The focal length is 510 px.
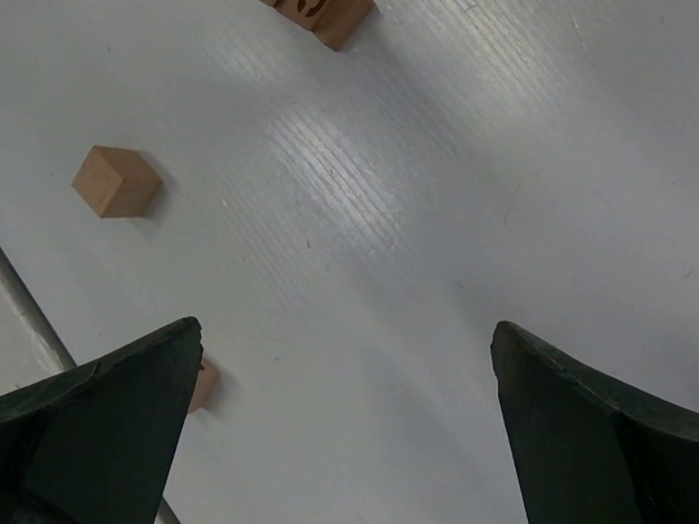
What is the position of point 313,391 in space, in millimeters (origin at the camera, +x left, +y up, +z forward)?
(20, -72, 283)

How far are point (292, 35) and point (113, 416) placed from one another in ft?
0.728

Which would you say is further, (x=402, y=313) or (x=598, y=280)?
(x=402, y=313)

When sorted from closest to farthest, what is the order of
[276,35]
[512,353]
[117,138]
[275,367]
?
[512,353]
[276,35]
[275,367]
[117,138]

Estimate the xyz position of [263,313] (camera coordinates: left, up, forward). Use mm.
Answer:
(48, -29, 290)

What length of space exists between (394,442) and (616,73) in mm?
203

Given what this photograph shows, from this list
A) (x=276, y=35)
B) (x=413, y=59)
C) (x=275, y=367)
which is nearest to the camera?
(x=413, y=59)

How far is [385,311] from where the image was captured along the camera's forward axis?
26.1 centimetres

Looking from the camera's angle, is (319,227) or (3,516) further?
(319,227)

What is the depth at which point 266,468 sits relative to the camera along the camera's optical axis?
30.1cm

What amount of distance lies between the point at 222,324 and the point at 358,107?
0.147 m

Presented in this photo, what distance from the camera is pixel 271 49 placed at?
270 mm

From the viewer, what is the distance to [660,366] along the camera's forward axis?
0.214 meters

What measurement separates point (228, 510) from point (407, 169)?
0.235m

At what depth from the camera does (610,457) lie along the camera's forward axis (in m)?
0.077

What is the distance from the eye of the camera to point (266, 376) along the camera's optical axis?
29.4cm

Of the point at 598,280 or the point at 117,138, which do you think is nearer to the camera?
the point at 598,280

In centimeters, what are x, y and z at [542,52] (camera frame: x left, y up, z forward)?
(-8.4, 9.1, 22.0)

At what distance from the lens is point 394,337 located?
0.855 ft

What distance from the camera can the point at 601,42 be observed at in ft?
0.691

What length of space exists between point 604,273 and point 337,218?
0.425ft

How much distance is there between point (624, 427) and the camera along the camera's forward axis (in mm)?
74

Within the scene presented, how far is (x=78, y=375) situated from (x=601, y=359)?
207mm
